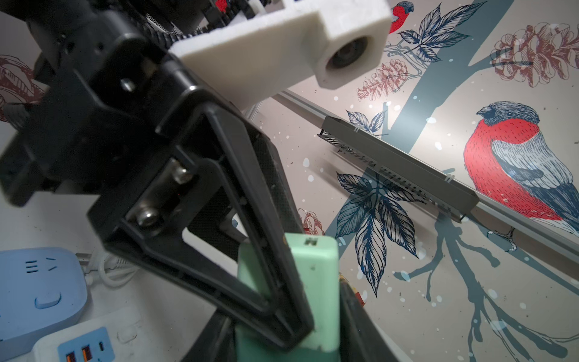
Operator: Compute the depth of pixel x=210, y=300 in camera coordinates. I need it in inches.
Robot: Around 2.9 in.
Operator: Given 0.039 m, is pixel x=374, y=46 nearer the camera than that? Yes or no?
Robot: No.
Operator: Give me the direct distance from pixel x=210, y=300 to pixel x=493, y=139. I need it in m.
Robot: Around 0.750 m.
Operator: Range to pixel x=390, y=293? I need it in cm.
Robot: Around 59.9 cm.
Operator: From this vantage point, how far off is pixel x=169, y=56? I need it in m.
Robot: Around 0.070 m.
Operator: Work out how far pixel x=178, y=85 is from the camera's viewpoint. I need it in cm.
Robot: Around 6.7 cm.
